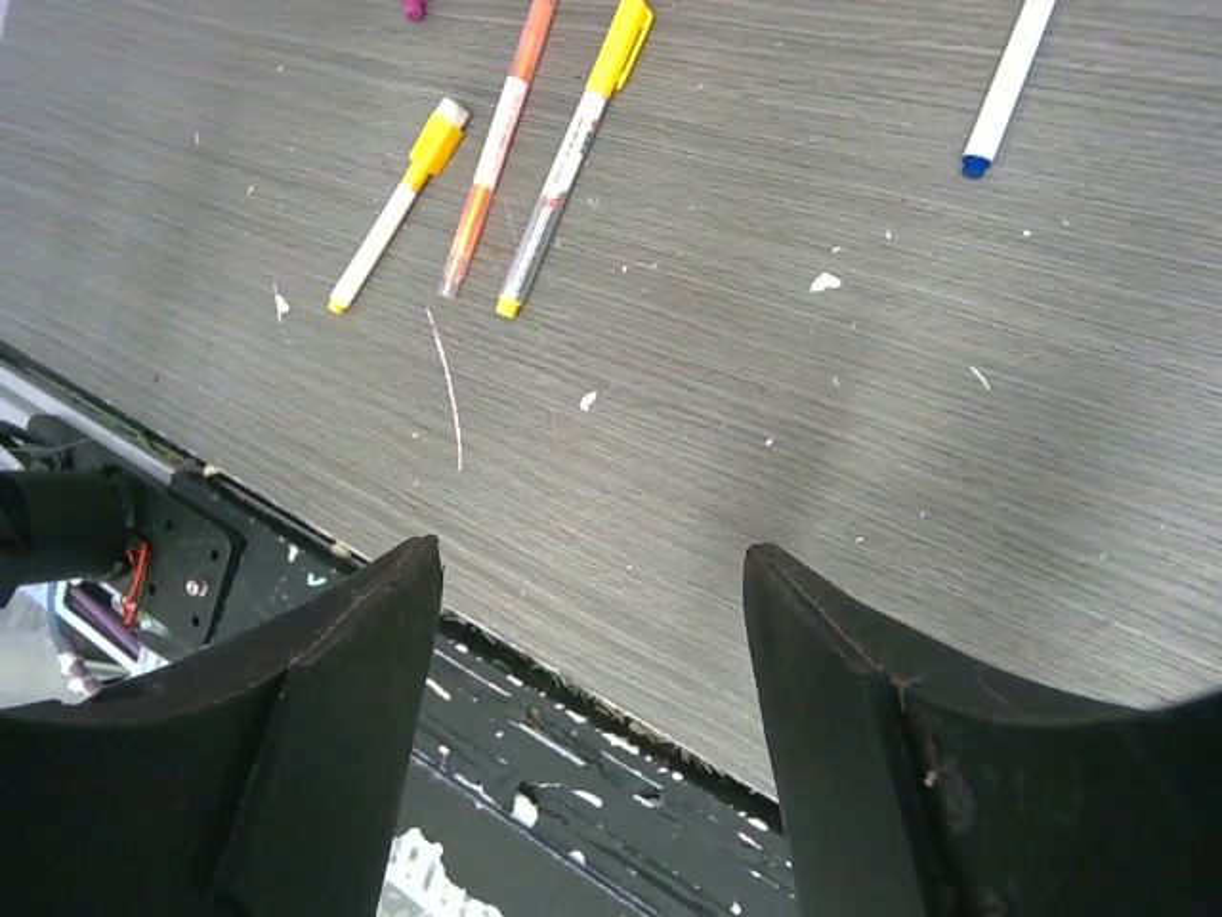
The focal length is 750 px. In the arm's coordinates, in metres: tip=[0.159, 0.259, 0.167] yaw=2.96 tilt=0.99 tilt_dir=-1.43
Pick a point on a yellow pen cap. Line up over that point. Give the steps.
Yellow pen cap: pixel (440, 138)
Going straight down, the gripper lands at: (768, 529)
Gap right in the image ≈ -0.144 m
Gap up in the image ≈ 0.176 m
Image right, in the arm's axes = (cos(yaw), sin(yaw)) = (cos(2.96), sin(2.96)) = (-0.984, 0.181)
Image up, in the arm's axes = (-sin(yaw), cos(yaw)) = (-0.181, -0.984)
Move = gap right · image right + gap up · image up = -0.144 · (-0.984, 0.181) + 0.176 · (-0.181, -0.984) = (0.110, -0.199) m
New position = tip + move = (0.159, 0.259) + (0.110, -0.199) = (0.269, 0.060) m
Distance to move = √(0.110² + (-0.199)²) = 0.227 m
Lined up to begin with (within 0.02 m)? 0.227 ≥ 0.02, so no
